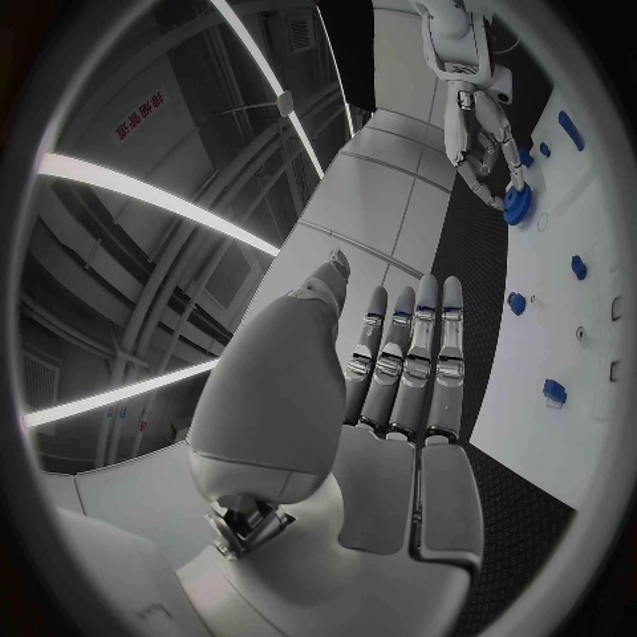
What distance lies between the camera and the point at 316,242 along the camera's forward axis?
55.75 inches

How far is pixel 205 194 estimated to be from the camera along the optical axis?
5.306 ft

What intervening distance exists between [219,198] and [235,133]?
920 millimetres

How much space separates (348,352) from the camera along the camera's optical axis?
43.54 inches

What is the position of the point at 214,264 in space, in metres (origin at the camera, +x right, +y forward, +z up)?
(-1.395, 2.080, 0.583)

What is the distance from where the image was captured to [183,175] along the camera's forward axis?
5.193 feet

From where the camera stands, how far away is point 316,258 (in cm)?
136.9

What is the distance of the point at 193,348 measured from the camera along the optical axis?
2.484 m

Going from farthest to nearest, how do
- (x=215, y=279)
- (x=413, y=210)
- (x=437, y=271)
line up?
(x=215, y=279), (x=413, y=210), (x=437, y=271)

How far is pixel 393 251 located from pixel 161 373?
2766 mm

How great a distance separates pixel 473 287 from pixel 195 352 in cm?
332.2

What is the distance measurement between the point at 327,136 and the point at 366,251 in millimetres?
2890

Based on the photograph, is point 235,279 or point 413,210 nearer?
point 413,210

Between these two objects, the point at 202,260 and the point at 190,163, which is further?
the point at 202,260

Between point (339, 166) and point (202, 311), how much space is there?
8.201 ft

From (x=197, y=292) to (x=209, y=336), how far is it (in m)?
1.036

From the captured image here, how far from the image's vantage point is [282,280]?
4.480 feet

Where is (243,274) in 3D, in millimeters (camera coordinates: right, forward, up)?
(-1411, 3072, 677)

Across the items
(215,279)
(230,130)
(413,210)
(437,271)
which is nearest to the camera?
(437,271)

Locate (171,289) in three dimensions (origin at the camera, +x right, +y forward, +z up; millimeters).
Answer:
(-1745, 1680, 285)

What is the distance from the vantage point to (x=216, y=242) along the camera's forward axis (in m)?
2.292

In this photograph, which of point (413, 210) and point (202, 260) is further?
point (202, 260)

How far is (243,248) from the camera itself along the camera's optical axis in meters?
2.823
